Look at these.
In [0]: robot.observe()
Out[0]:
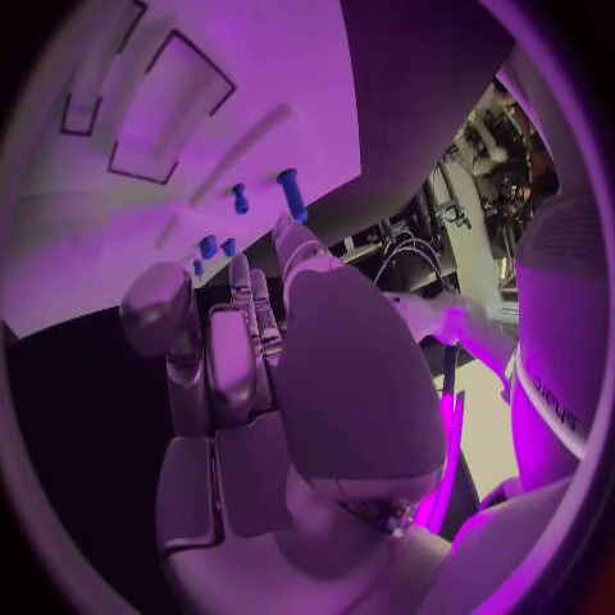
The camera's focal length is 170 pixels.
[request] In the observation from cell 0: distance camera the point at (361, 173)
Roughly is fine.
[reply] 23 centimeters.
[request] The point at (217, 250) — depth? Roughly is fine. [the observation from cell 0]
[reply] 20 centimeters.
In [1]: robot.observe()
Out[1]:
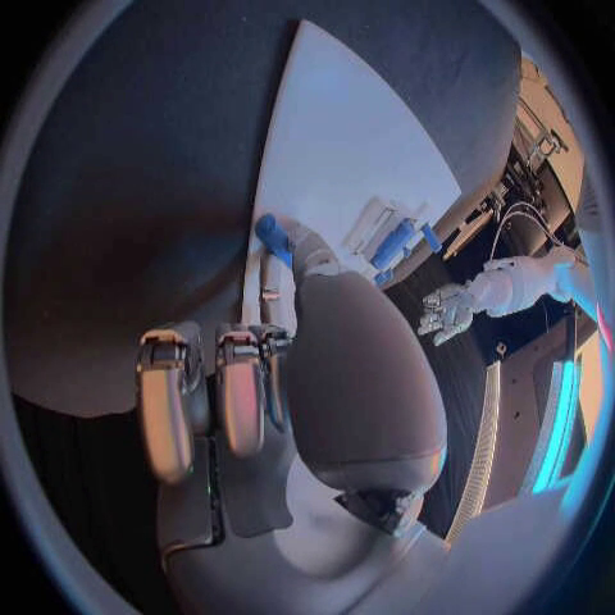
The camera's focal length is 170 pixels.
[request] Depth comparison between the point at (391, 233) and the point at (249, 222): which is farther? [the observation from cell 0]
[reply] The point at (391, 233).
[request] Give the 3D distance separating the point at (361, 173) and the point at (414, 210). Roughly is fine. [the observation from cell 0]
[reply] 43 centimeters.
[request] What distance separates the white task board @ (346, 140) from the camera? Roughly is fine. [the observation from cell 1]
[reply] 9 centimeters.
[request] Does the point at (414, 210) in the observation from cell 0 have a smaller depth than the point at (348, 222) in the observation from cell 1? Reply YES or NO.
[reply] NO.
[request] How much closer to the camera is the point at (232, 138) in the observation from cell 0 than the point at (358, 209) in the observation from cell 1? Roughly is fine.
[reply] 5 centimeters.
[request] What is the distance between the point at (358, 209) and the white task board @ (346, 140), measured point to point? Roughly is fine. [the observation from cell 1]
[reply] 7 centimeters.
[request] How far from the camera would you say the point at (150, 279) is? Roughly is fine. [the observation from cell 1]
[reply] 9 centimeters.
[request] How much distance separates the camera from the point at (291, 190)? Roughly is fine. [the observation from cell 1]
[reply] 10 centimeters.
